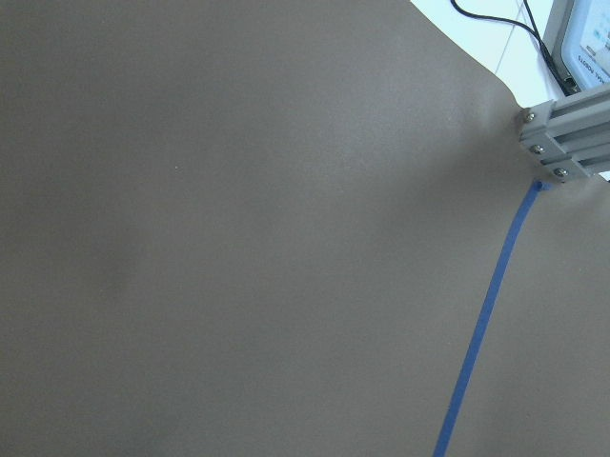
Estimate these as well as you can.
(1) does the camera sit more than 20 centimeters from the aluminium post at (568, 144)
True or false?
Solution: True
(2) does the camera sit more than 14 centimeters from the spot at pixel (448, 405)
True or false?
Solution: True
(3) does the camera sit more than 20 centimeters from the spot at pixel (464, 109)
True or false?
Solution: True
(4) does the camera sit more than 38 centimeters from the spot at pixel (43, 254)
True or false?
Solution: False
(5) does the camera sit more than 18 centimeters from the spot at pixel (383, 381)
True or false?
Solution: True
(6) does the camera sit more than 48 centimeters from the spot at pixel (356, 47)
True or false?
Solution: False
